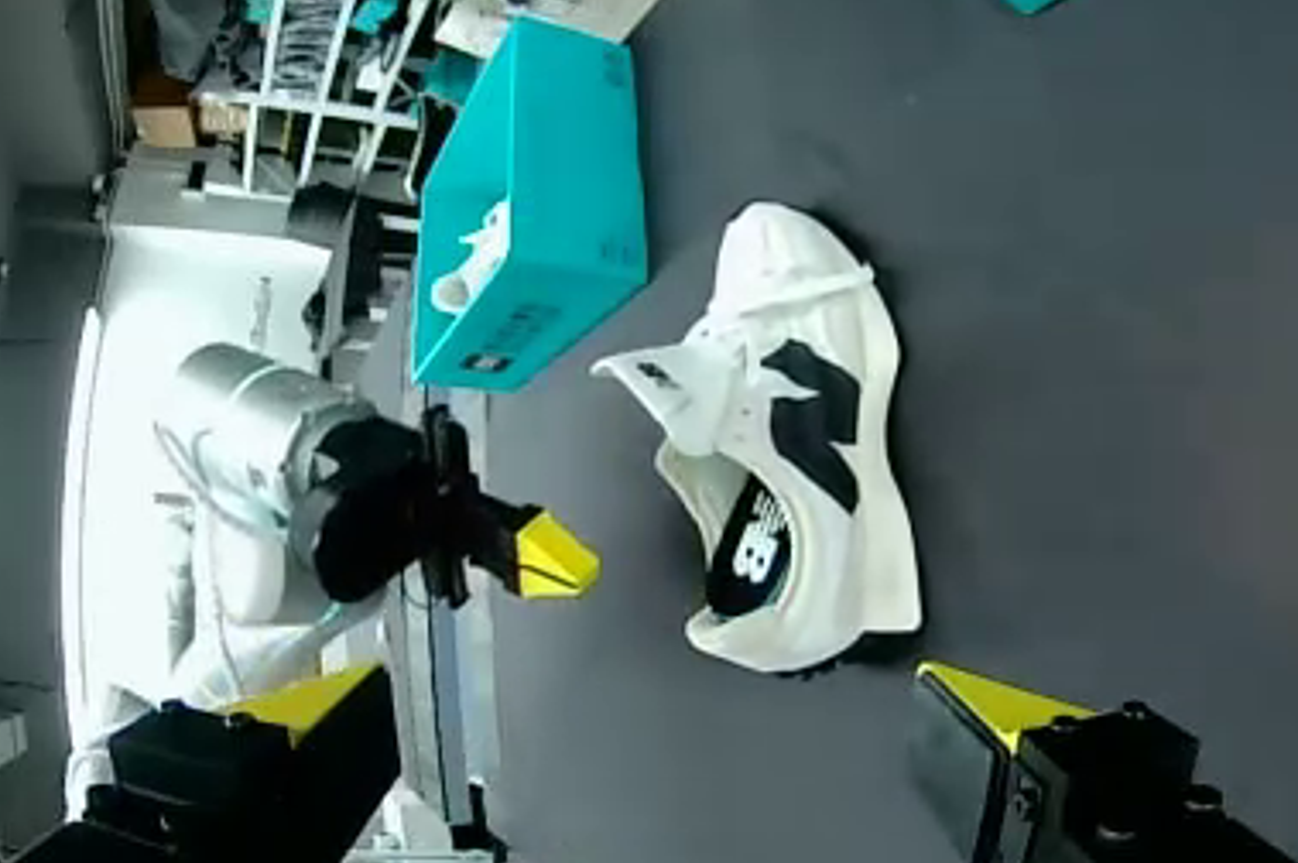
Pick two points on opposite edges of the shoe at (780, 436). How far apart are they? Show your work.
True size ≈ 13.6 cm
Edges: (662, 479), (888, 399)
Apparent size = √((888 − 662)² + (479 − 399)²) = 240 px
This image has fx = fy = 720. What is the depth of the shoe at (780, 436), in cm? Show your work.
Depth = focal length × true size / apparent size = 720 × 13.6 / 240 = 40.8 cm
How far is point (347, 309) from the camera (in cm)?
352.5
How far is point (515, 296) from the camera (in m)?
0.665
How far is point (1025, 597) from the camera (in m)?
0.316
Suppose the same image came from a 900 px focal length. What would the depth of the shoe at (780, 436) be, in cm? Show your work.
Depth = focal length × true size / apparent size = 900 × 13.6 / 240 = 51.0 cm
